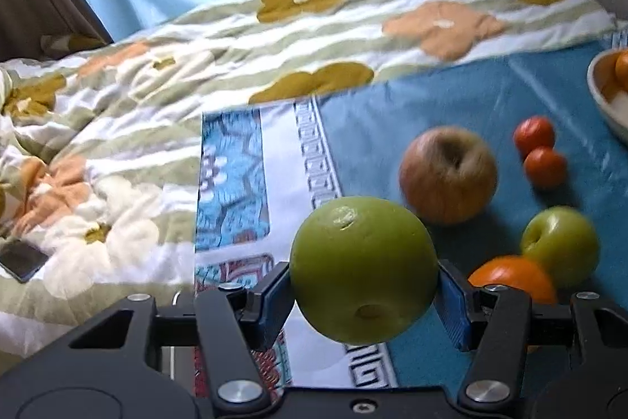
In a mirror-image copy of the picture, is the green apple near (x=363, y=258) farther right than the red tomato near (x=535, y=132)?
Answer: yes
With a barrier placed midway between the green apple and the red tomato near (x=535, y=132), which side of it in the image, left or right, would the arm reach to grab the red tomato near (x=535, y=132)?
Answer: right
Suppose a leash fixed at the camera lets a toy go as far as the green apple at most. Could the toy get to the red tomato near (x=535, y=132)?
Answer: no
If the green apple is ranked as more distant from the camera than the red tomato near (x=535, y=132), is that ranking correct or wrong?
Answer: wrong
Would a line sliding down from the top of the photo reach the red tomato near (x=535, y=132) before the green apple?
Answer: yes
